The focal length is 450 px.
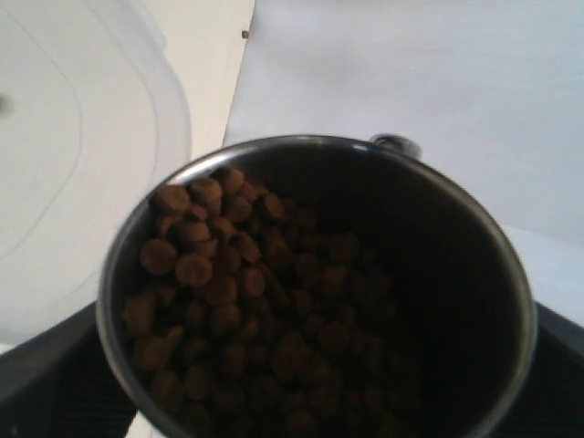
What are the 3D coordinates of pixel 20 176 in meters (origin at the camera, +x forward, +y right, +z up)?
(0.272, -0.162, 0.014)

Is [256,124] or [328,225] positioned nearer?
[328,225]

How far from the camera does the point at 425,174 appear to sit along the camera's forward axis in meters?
0.10

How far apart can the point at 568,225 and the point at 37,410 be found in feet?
1.16

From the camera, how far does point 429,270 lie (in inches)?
4.31

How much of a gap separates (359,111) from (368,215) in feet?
0.99

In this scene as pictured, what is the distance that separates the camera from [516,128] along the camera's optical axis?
0.35 m

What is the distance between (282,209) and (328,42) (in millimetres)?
350

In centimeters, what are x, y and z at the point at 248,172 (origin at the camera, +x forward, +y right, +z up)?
(11.4, -1.1, 0.7)

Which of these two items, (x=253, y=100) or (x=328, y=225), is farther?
(x=253, y=100)

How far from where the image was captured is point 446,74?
1.242ft

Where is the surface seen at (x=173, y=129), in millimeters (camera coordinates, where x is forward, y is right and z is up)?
(391, -102, 62)

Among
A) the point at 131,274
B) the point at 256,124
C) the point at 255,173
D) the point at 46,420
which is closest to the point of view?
the point at 46,420

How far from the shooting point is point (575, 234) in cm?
32.6

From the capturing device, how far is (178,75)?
380mm

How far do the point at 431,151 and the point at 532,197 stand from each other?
83 mm

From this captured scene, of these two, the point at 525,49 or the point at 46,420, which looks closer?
the point at 46,420

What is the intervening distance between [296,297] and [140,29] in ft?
0.98

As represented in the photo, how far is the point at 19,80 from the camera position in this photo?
0.26 meters

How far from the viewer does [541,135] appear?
34.3 cm

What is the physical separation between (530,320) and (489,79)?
0.33 metres

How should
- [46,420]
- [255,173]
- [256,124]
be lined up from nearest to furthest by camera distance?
[46,420] < [255,173] < [256,124]

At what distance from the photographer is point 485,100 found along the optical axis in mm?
363
